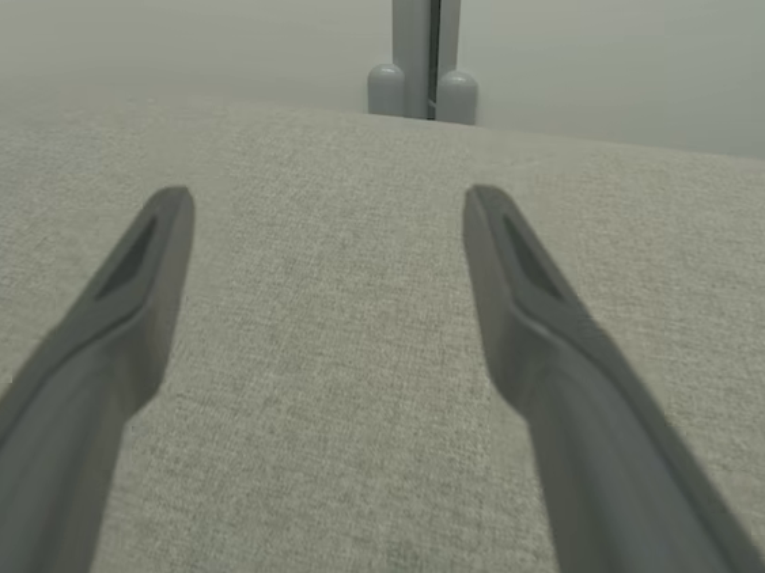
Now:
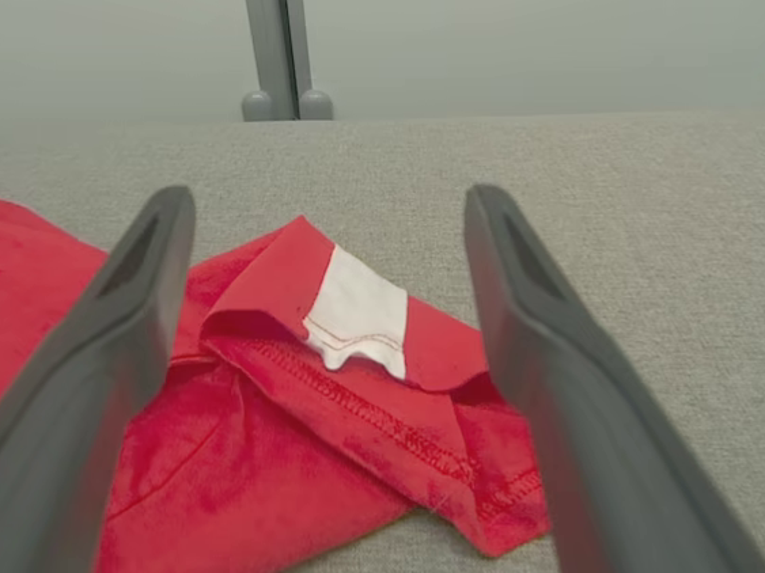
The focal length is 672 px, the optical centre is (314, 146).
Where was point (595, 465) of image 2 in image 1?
on the gripper
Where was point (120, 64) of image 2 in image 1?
[235, 13]
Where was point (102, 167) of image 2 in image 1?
[189, 163]
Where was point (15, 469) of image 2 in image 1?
on the gripper
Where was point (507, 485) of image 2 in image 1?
out of view
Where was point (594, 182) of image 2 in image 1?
out of view
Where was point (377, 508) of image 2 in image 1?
out of view
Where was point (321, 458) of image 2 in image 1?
out of view
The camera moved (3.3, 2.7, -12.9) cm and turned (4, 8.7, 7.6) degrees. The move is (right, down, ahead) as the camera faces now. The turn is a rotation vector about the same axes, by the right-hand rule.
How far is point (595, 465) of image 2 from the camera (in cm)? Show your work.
Match in image 1: it moves with the camera, so can't triangulate
Depth by eye ~ 6.5 cm
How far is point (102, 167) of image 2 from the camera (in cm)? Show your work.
Match in image 1: (189, 163)
Lens distortion: small
Corrected for the turn = (189, 163) rotated by (-4, -8.7, -7.6) degrees = (86, 236)
Parallax in y = 236 - 167 = 69 px
Pixels from centre = 236 - 146 = 90 px
Depth = (focal length * move down - pixels from centre * move ahead) / parallax = (672 * 2.7 - 90 * (-12.9)) / 69 = (1814.4 - (-1161)) / 69 = 2975.4 / 69 = 43.1 cm
